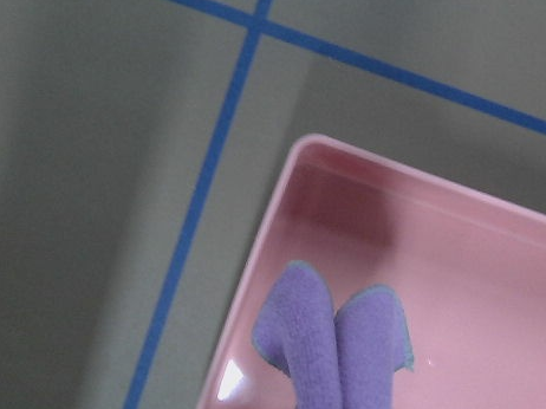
> How much is the distance from the cloth @ <324, 377> to the bin @ <513, 330> in millimeters?
266 millimeters.
> The cloth @ <324, 377> nearer to the lens than the surface at <73, 396>?
Yes.
> Does the surface at <309, 306> appear closer to the camera than the bin @ <513, 330> in this picture?
Yes.
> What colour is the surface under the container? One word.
Grey
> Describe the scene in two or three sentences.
A pink, open container with a rounded corner sits on a grey surface marked with crossing blue lines. A soft-looking purple item with paler edges is at the bottom of the view, over the container. The image is a little dim and blurry.
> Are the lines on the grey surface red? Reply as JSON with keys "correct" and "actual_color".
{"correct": false, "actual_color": "blue"}
> Estimate how far from the lens the surface at <158, 278> is. Measure in millimeters.
397 millimeters.
